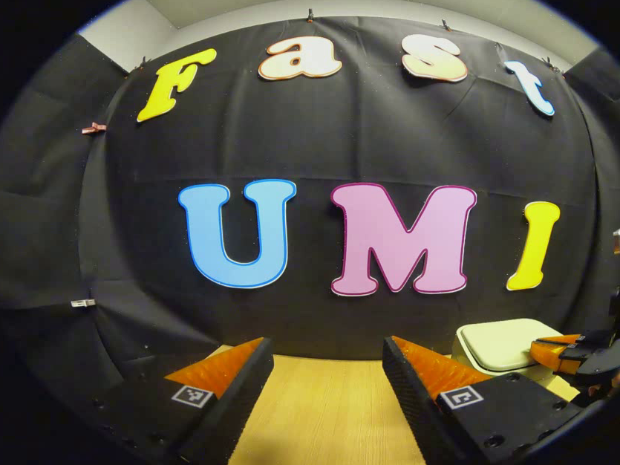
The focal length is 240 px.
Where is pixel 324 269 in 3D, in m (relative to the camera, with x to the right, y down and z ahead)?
(0.035, 0.100, 0.561)

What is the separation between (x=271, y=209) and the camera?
544 mm

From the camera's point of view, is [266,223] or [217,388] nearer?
[217,388]

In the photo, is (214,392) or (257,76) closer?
(214,392)

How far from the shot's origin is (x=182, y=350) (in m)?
0.705

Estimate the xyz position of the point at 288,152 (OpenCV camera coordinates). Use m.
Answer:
(-0.052, -0.212, 0.527)

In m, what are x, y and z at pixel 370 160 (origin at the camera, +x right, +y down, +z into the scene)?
(0.134, -0.184, 0.501)

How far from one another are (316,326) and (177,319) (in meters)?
0.487

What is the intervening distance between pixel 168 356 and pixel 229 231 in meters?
0.667

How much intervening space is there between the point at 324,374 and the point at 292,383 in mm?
105

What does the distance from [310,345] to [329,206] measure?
1.599ft

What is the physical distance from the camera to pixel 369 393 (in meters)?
0.492

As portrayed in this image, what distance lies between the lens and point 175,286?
2.059 feet

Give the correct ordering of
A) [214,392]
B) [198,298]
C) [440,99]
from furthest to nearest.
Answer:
[198,298] → [440,99] → [214,392]

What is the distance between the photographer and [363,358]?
64.8cm

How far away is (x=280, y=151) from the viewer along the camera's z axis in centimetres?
52.9

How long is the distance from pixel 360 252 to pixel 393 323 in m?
0.260

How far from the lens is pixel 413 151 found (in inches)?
19.00

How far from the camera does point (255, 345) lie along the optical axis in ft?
0.427

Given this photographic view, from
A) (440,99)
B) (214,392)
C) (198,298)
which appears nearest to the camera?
(214,392)

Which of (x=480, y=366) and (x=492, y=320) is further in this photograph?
(x=492, y=320)

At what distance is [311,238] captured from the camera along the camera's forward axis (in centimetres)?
54.7

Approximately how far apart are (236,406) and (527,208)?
2.345 ft
